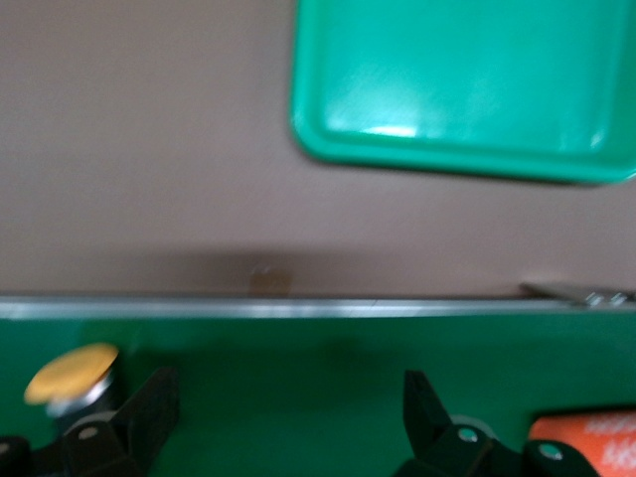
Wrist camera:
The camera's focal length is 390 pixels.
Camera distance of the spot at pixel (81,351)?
That's 21.1 cm.
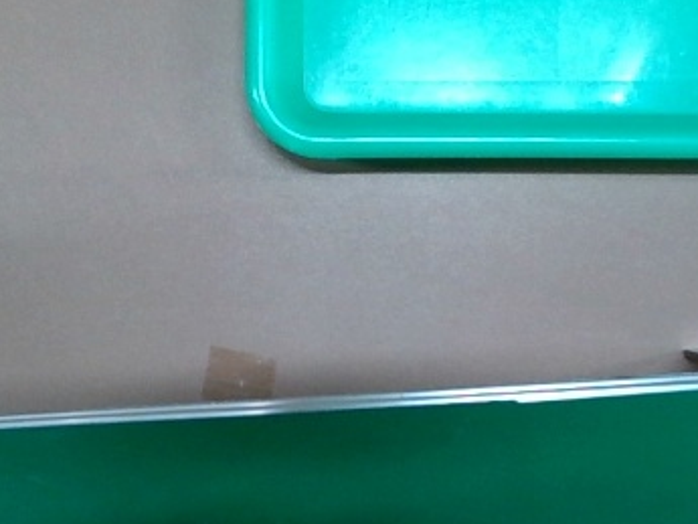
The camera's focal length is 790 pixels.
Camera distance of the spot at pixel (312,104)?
That's 32.6 cm.
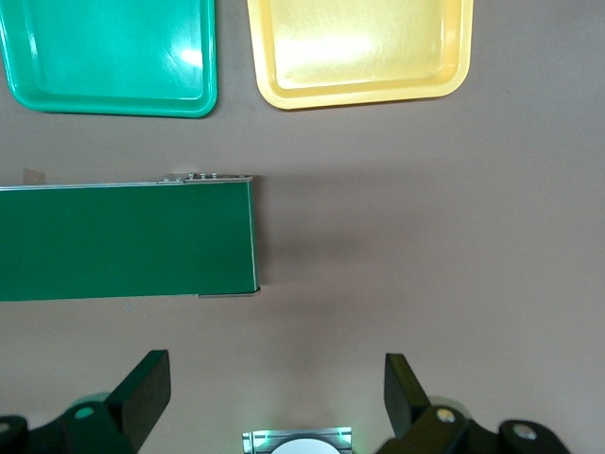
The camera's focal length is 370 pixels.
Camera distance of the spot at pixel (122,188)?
That's 44.1 cm.
